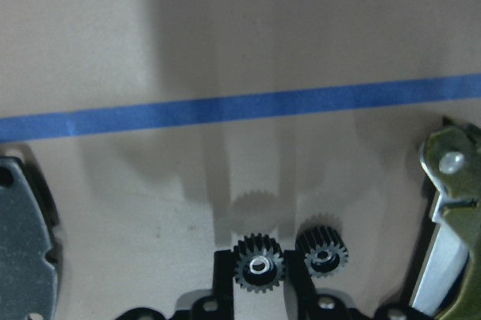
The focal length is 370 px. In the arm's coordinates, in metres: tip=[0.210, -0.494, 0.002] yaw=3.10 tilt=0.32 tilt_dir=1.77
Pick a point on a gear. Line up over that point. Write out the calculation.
Gear: pixel (259, 270)
Spot straight below the gripper: (257, 273)
Gap right in the picture ≈ 0.001 m
Gap up in the picture ≈ 0.004 m
Picture right, in the arm's axes = (cos(yaw), sin(yaw)) = (cos(3.10), sin(3.10)) = (-0.999, 0.042)
Picture up, in the arm's axes = (-sin(yaw), cos(yaw)) = (-0.042, -0.999)
Move = gap right × picture right + gap up × picture up = 0.001 × (-0.999, 0.042) + 0.004 × (-0.042, -0.999) = (-0.001, -0.004) m
Goal = tip + move = (0.210, -0.494) + (-0.001, -0.004) = (0.209, -0.498) m
Distance to move = √((-0.001)² + (-0.004)²) = 0.004 m
Lined up to begin with (within 0.02 m)? 0.004 < 0.02, so yes
